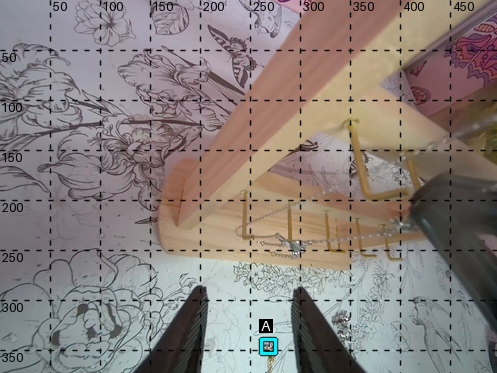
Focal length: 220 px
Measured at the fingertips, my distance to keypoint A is sixteen centimetres.
